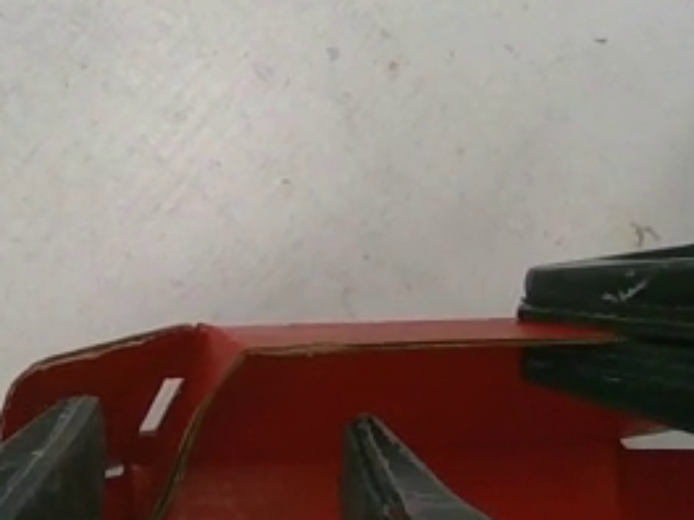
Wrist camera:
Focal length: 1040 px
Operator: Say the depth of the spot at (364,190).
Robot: Approx. 27 cm.
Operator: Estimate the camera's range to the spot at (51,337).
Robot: Approx. 23 cm.
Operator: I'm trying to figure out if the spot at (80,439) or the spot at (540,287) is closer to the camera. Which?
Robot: The spot at (80,439).
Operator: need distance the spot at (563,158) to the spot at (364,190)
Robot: Approx. 6 cm.
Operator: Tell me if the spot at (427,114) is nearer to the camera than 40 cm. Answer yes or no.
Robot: Yes.
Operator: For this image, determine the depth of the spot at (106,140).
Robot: Approx. 25 cm.
